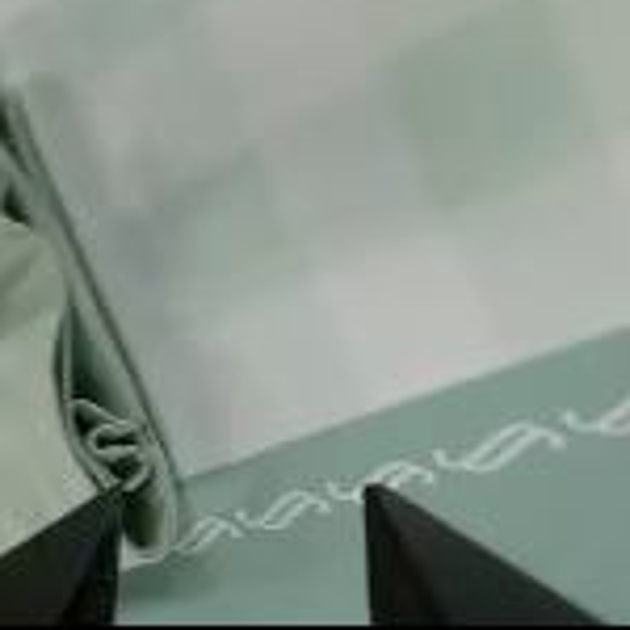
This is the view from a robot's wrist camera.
[INFO] farther item, point (65, 233) vs point (438, 170): point (65, 233)
[INFO] sensor-to-point (598, 375) distance: 234 mm
[INFO] dist point (199, 228) to point (598, 375): 116 mm
